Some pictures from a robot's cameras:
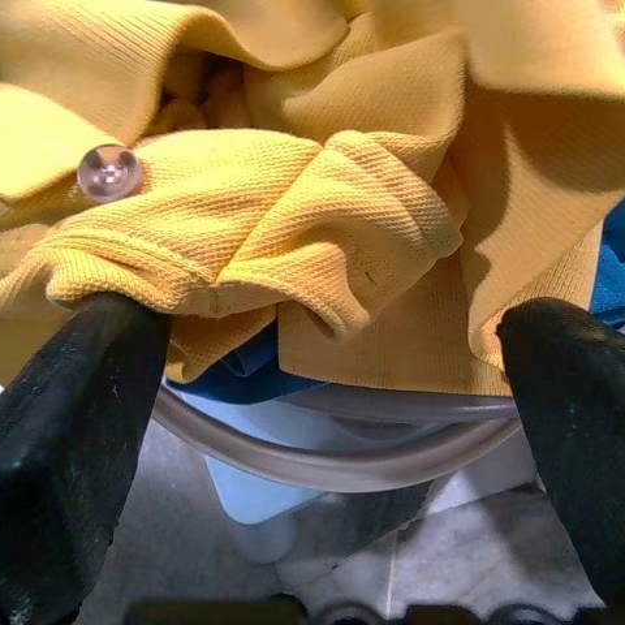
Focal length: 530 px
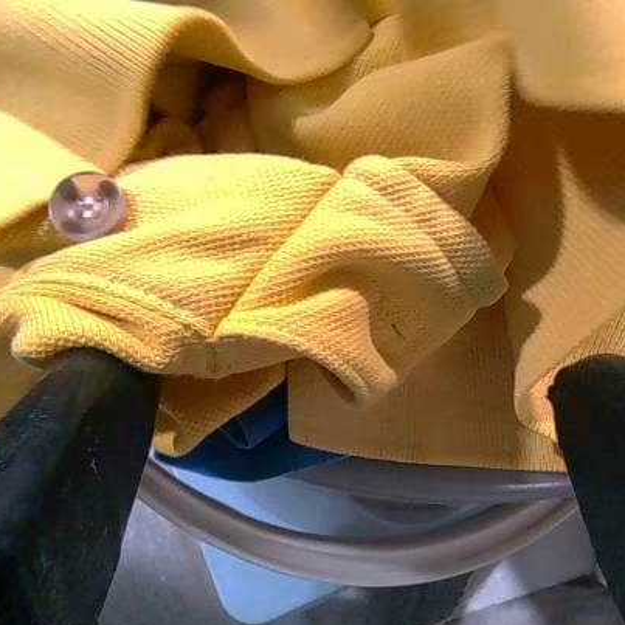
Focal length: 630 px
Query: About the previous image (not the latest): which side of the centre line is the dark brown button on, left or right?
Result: Left
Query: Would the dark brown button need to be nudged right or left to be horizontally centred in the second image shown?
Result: Right
